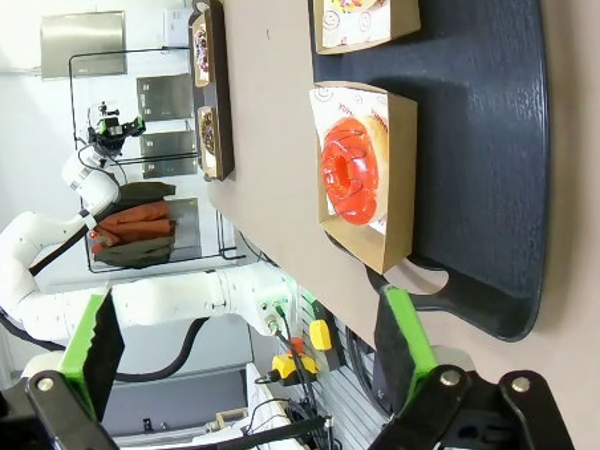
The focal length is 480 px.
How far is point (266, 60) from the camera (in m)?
0.71
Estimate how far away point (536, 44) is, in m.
0.23
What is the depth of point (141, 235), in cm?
417.5
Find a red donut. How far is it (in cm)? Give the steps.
Pixel: (355, 159)
Opposite edges: (354, 118), (354, 223)
Span in the image = 223 - 118 = 105 px
Actual span ≈ 8.9 cm
Depth = focal length * actual span / span in the image = 480 * 8.9 / 105 = 40.7 cm
